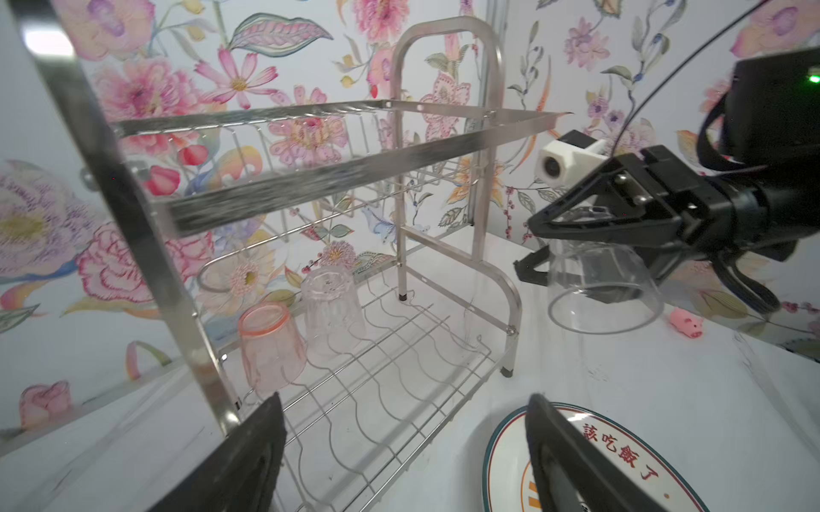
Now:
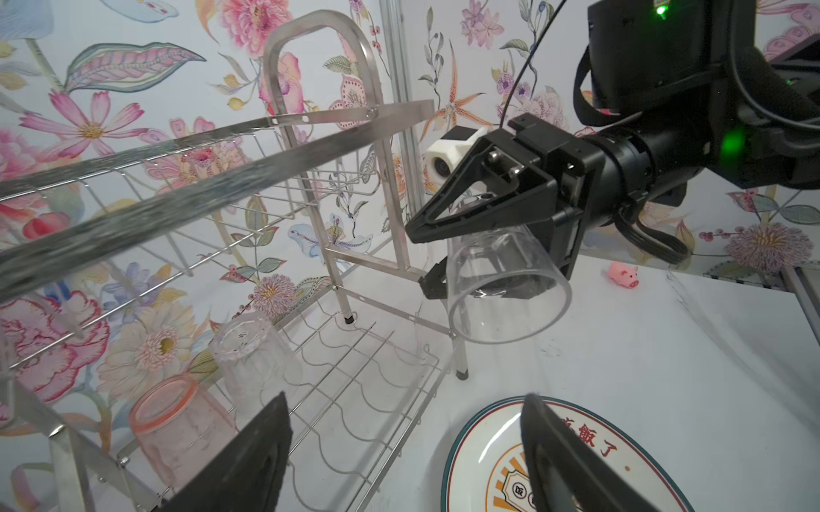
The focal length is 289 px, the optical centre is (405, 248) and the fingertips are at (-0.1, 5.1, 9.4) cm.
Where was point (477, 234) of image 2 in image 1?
[589, 243]
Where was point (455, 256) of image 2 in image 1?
[564, 256]
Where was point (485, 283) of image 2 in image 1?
[595, 285]
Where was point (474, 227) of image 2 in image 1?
[591, 236]
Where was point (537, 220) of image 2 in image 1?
[646, 245]
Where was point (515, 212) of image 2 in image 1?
[633, 234]
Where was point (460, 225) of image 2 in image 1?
[580, 232]
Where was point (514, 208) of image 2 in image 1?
[634, 231]
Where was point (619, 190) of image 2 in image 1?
[726, 234]
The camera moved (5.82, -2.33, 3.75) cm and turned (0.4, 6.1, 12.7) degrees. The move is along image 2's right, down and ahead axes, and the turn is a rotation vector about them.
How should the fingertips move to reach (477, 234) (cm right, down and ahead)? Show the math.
Same point in image 1: (589, 243)
Lens distortion: small
Without the rotation = (589, 243) rotated by (-0.4, -6.1, -12.7) degrees = (544, 211)
Disparity in x = 544 − 477 = 67 px
Pixels from centre = 544 − 405 = 139 px
Depth = (focal length × move right − pixels from centre × move ahead) ÷ disparity = (289 × 5.82 − 139 × 3.75) ÷ 67 = (1681.98 − 521.25) ÷ 67 = 1160.73 ÷ 67 = 17.3 cm
Right of the camera = (x − centre x) × depth ÷ focal length = (477 − 405) × 17.3 ÷ 289 = 4.3 cm
Down from the camera = (y − centre y) × depth ÷ focal length = (234 − 248) × 17.3 ÷ 289 = -0.8 cm
From the fingertips = (right, down, depth) − fingertips = (4.3, -0.8, 17.3) − (-0.1, 5.1, 9.4) = (4.4, -5.9, 7.9) cm
Between the fingers? no
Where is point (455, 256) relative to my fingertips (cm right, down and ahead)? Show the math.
Same point in image 1: (564, 256)
Lens distortion: small
Without the rotation = (564, 256) rotated by (-0.4, -6.1, -12.7) degrees = (524, 227)
Disparity in x = 524 − 455 = 69 px
Pixels from centre = 524 − 405 = 119 px
Depth = (focal length × move right − pixels from centre × move ahead) ÷ disparity = (289 × 5.82 − 119 × 3.75) ÷ 69 = (1681.98 − 446.25) ÷ 69 = 1235.73 ÷ 69 = 17.9 cm
Right of the camera = (x − centre x) × depth ÷ focal length = (455 − 405) × 17.9 ÷ 289 = 3.1 cm
Down from the camera = (y − centre y) × depth ÷ focal length = (256 − 248) × 17.9 ÷ 289 = 0.5 cm
From the fingertips = (right, down, depth) − fingertips = (3.1, 0.5, 17.9) − (-0.1, 5.1, 9.4) = (3.2, -4.6, 8.5) cm
Between the fingers? no
